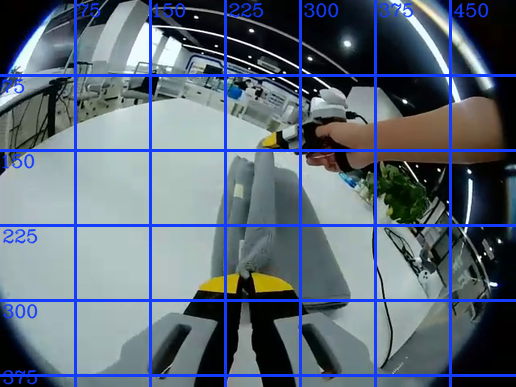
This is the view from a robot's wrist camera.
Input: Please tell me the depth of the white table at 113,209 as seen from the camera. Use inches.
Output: 5.8
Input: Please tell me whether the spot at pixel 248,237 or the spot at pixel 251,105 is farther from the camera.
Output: spot at pixel 251,105
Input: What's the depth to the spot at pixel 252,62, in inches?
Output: 193.5
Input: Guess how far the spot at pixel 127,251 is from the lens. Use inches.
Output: 4.9
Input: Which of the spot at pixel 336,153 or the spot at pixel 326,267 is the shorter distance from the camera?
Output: spot at pixel 326,267
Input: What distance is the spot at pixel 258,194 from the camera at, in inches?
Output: 8.4
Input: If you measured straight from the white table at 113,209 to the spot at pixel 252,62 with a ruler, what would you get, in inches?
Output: 269.9
